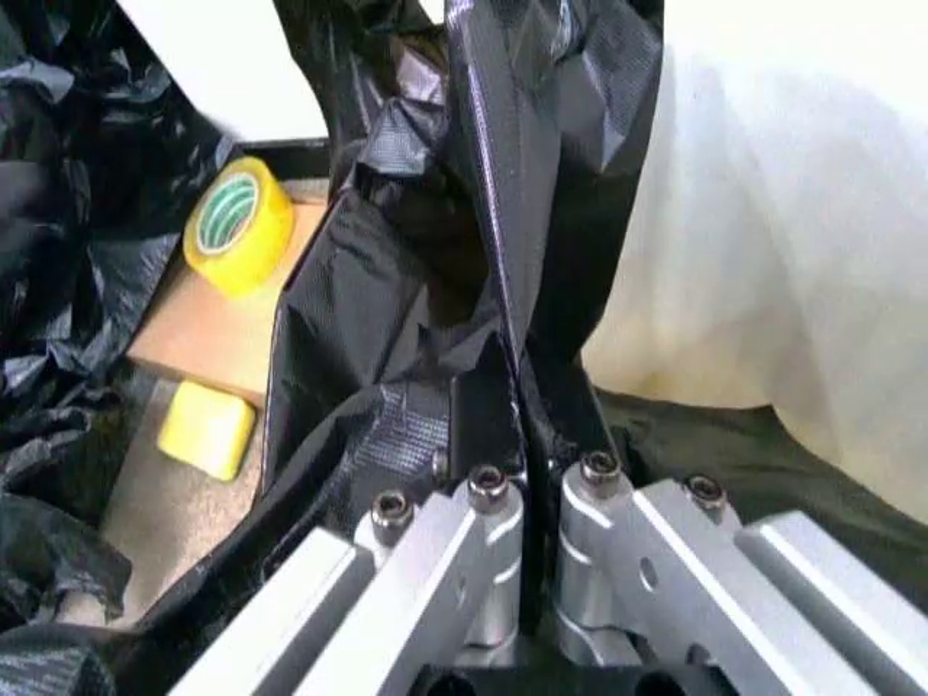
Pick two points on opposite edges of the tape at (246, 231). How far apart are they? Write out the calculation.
Real span ≈ 12.2 cm
Opposite edges: (203, 196), (280, 258)
Apparent span = √((280 − 203)² + (258 − 196)²) = 99 px
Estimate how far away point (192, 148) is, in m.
0.644
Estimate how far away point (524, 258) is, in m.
0.113
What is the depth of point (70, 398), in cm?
56.8
